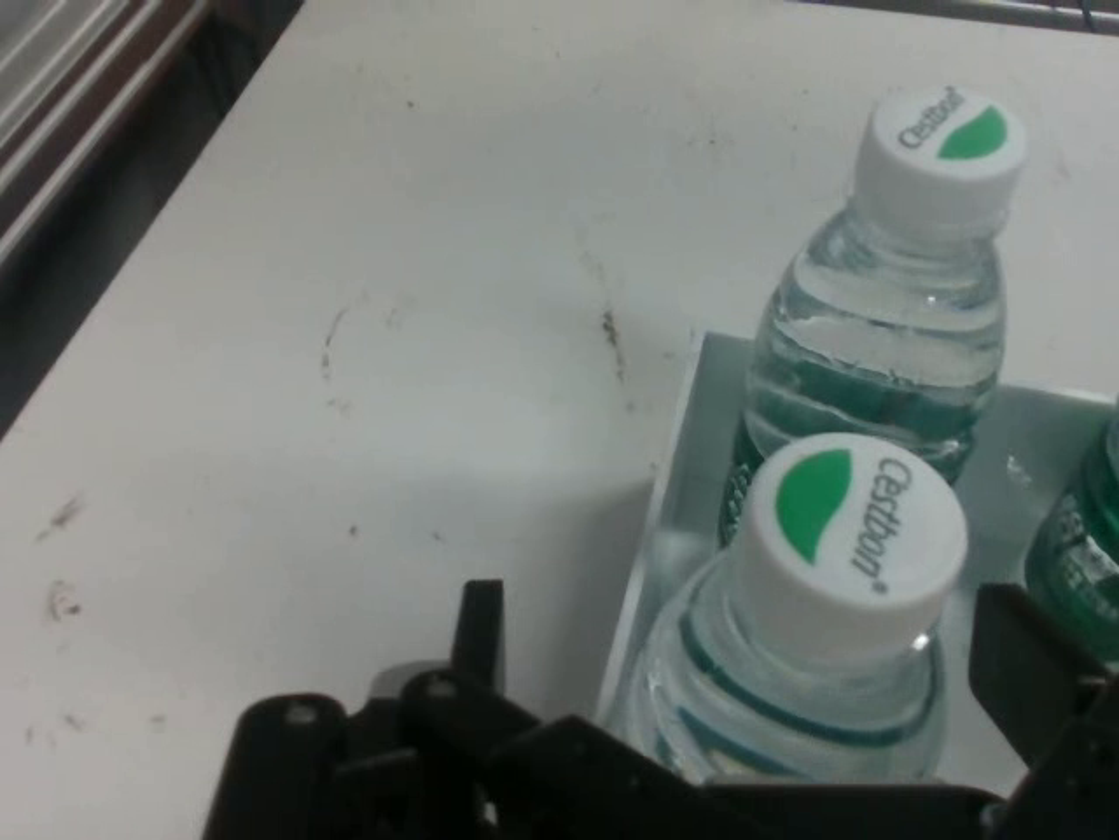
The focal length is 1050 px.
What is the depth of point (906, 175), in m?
0.211
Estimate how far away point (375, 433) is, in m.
0.411
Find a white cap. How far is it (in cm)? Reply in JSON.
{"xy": [848, 550], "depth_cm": 15.1}
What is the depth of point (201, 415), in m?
0.418
